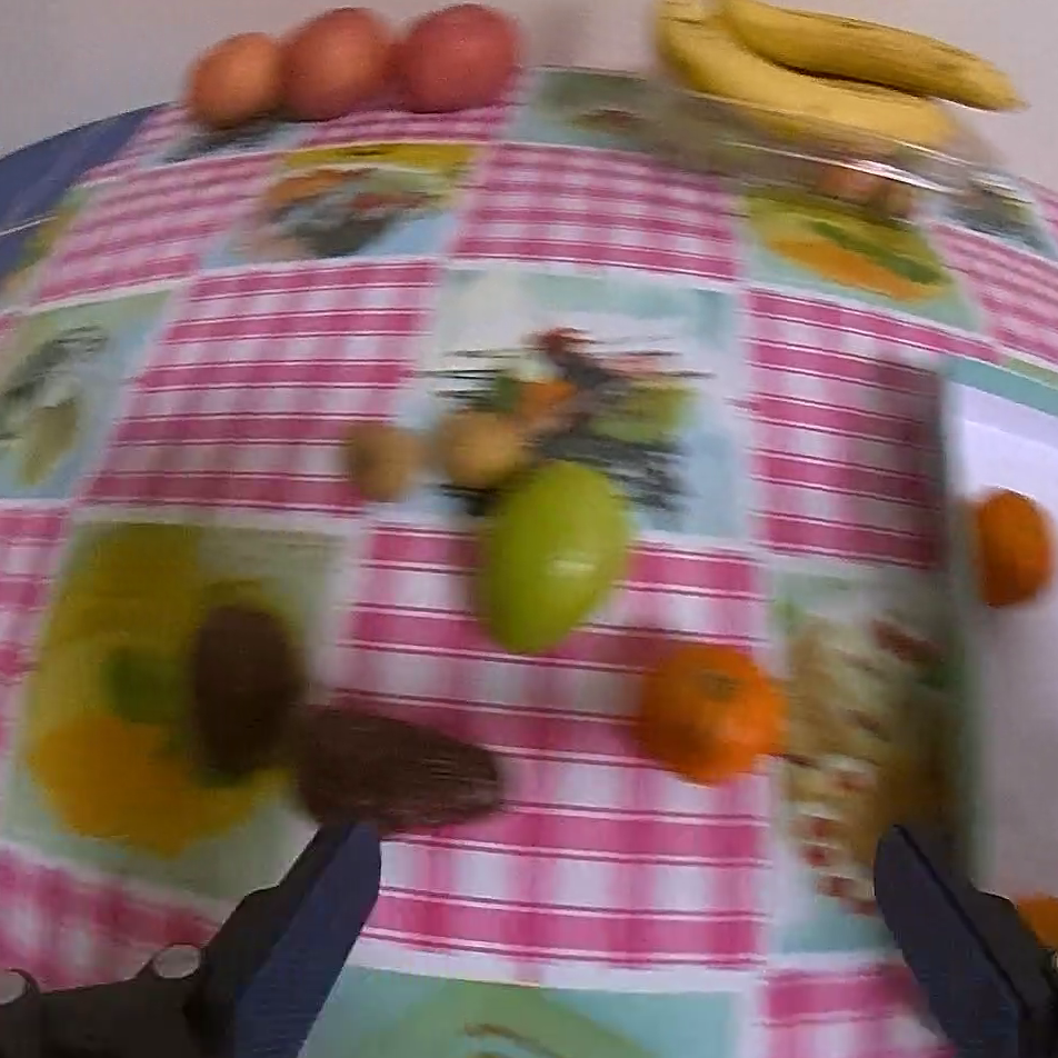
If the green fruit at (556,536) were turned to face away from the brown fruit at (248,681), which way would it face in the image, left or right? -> right
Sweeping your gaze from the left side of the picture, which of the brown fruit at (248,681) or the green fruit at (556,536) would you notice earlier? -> the brown fruit
